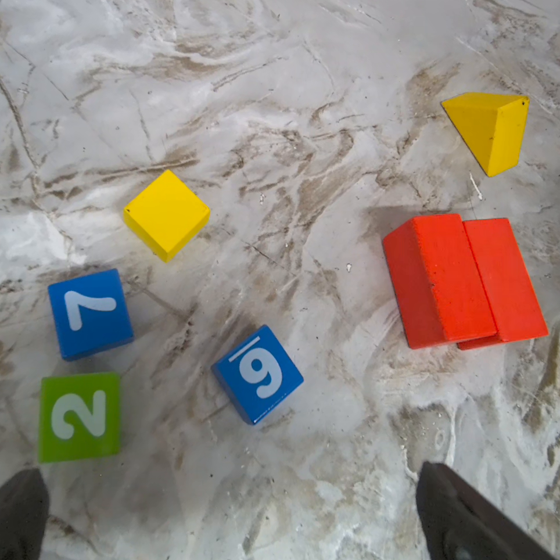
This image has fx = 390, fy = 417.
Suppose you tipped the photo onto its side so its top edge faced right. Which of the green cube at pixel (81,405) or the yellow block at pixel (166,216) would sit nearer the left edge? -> the green cube
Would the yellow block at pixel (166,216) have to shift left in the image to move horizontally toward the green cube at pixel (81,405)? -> yes
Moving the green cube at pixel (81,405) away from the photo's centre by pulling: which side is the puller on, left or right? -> left
